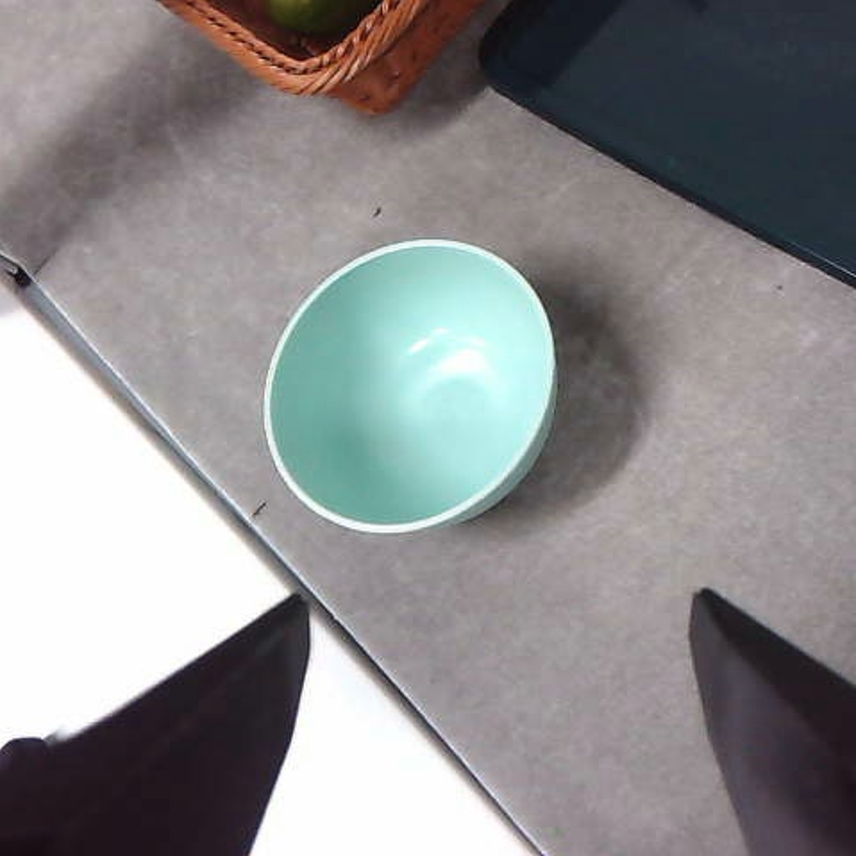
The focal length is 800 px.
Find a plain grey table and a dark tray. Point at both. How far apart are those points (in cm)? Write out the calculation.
Plain grey table: at (755, 537), depth ≈ 30.5 cm
Dark tray: at (840, 124), depth ≈ 33.9 cm
Gap in the image plane ≈ 17.5 cm
Depth gap = 33.9 - 30.5 = 3.4 cm
Distance = √(gap in the image plane² + depth gap²) = √(17.5² + 3.4²) = 17.8 cm
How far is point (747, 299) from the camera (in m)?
0.33
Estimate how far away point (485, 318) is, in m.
0.35
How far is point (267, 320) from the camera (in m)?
0.41
